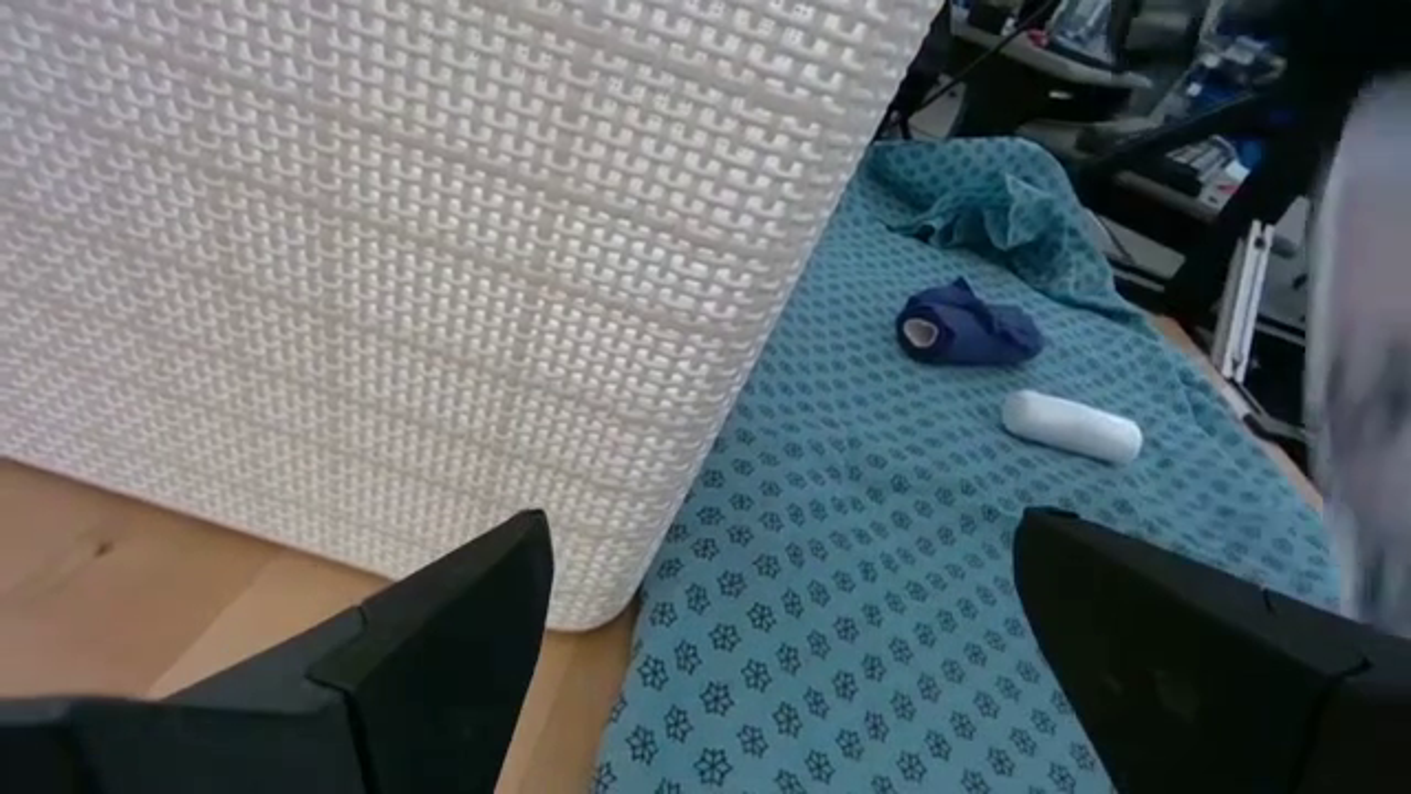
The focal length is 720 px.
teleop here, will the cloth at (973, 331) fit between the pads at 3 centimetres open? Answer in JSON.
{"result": false}

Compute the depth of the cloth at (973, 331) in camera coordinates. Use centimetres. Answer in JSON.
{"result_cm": 44.0}

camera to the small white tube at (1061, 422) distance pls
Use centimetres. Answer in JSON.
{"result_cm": 39.8}

